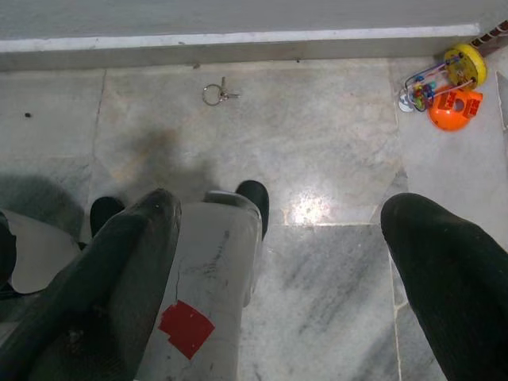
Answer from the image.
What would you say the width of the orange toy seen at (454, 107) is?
0.077 m

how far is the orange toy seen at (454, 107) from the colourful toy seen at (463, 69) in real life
0.069 m

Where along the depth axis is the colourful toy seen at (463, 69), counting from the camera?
0.583 m

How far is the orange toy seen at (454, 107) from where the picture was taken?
0.613 m

